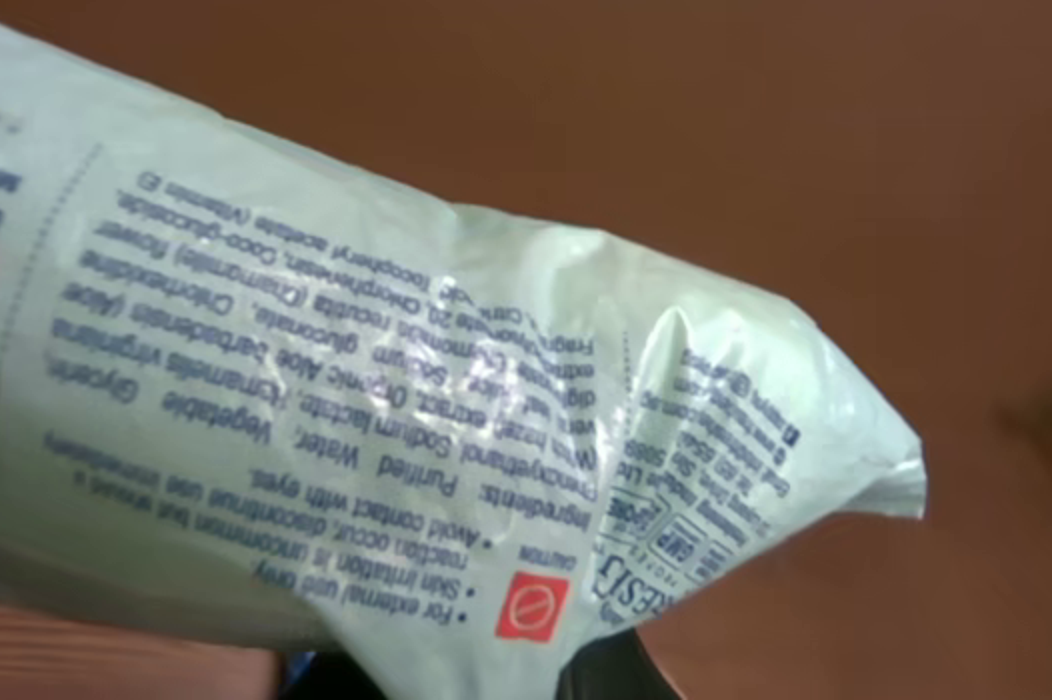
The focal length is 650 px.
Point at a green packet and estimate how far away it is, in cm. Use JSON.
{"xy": [267, 403], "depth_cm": 6.1}
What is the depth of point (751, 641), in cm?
57.3
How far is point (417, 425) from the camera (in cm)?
6.2
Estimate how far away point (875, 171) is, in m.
0.524
